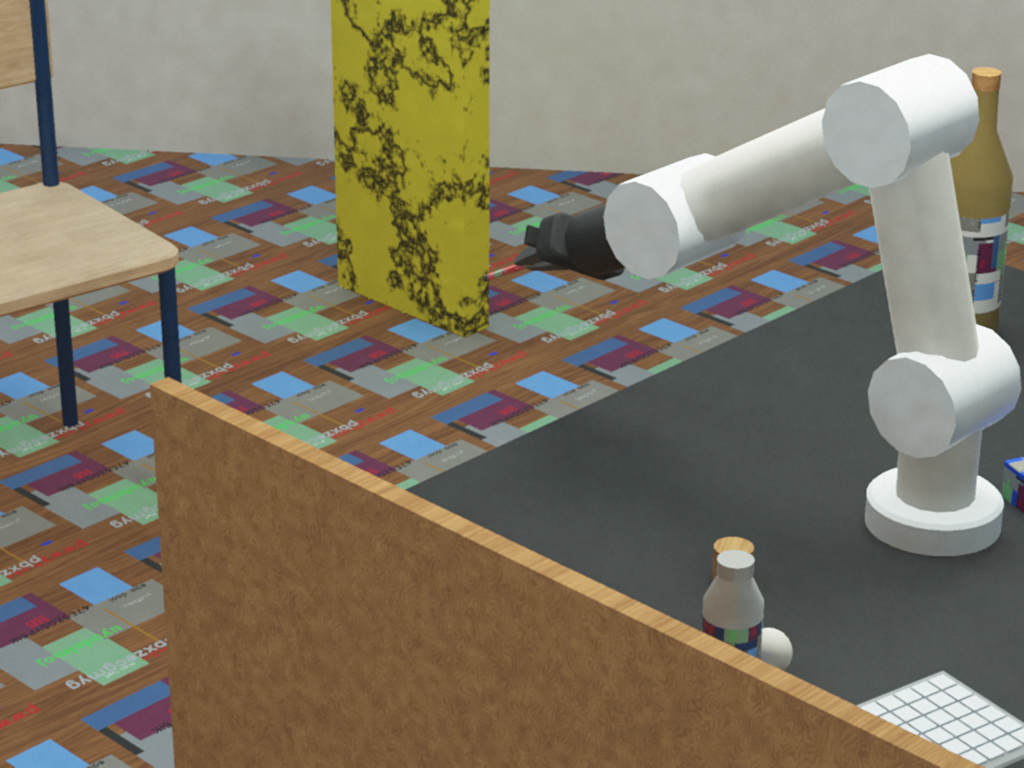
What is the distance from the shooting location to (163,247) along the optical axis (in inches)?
154.19

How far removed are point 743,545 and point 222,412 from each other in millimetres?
490

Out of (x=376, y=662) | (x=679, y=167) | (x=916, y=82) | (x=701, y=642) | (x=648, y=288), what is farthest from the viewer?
(x=648, y=288)

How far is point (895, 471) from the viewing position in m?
2.301

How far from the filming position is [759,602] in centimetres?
196.7

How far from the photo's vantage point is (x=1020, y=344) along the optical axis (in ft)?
8.695

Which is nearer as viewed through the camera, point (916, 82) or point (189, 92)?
point (916, 82)

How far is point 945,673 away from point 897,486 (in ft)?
0.902

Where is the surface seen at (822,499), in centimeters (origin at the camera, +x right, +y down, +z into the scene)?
(29.8, 11.1, 232.4)

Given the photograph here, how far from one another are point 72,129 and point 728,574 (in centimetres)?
397.2

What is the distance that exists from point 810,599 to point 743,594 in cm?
21.3

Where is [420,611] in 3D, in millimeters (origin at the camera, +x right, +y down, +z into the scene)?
(-72, 178, 1900)

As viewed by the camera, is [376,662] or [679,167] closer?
[376,662]

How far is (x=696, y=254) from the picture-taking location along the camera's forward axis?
229.8 cm

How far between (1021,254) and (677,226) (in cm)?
300.6

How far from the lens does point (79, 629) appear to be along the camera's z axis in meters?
3.729

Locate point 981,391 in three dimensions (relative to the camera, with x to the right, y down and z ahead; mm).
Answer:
(421, 7, 2174)

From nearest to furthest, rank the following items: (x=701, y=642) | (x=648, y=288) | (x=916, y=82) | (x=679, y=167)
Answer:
(x=701, y=642)
(x=916, y=82)
(x=679, y=167)
(x=648, y=288)

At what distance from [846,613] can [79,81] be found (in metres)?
3.819

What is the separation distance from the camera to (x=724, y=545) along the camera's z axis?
2177 mm

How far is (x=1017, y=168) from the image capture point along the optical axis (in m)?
5.430

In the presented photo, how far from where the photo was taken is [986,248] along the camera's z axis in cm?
259.4
